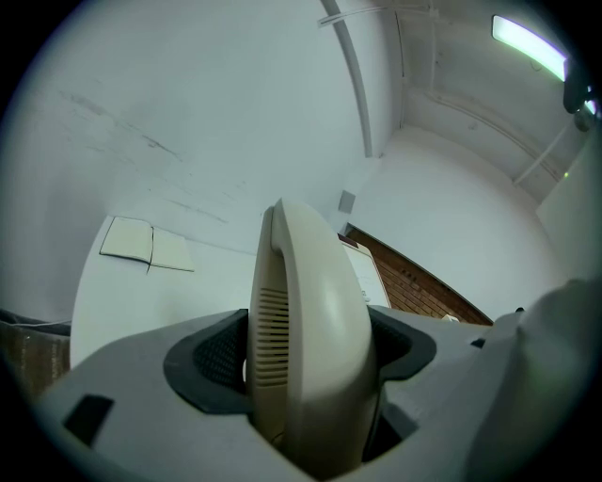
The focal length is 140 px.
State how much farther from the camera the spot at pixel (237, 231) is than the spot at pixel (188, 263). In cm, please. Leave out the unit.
31.1
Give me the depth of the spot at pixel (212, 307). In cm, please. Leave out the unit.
36.0
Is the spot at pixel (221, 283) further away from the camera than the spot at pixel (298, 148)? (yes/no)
no
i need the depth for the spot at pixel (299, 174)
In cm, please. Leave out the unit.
84.6
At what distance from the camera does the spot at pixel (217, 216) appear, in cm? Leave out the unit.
60.8
